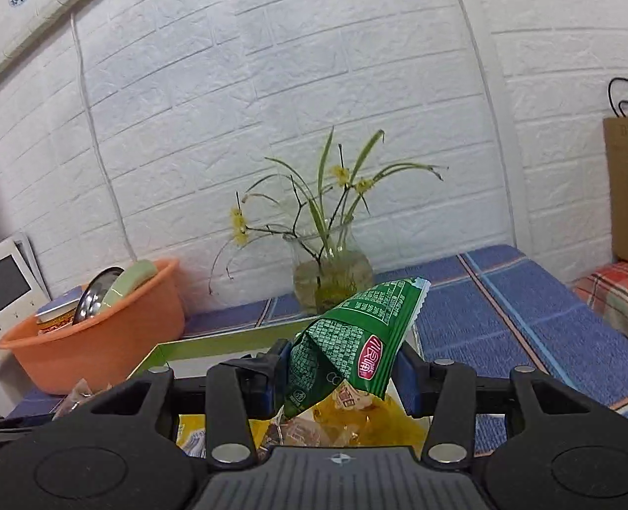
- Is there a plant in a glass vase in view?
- Yes, there is a plant in a glass vase near the wall.
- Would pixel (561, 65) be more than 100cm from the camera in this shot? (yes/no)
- No.
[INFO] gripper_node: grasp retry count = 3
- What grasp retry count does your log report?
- 3 retries
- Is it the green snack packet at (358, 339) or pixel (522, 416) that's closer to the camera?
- Pixel (522, 416).
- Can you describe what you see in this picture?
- A black gripper is in front of a box of snack packets on a table with a blue cloth, with an orange basin and a glass vase of plants near a white brick-patterned wall.
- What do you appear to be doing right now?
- I seem to be picking up or putting down a packet at a box of snacks.
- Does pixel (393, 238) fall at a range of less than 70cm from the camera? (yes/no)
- Yes.
